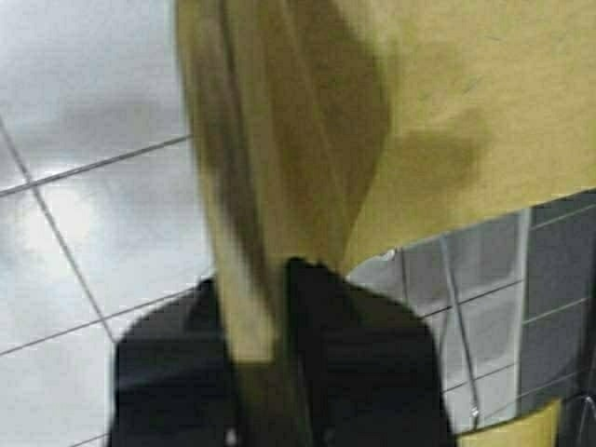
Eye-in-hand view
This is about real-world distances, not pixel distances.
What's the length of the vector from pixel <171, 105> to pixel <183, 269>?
330 mm.
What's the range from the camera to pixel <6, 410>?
1043 mm.
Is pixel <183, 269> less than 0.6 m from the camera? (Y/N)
N.
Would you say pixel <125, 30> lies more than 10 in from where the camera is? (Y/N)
Y.
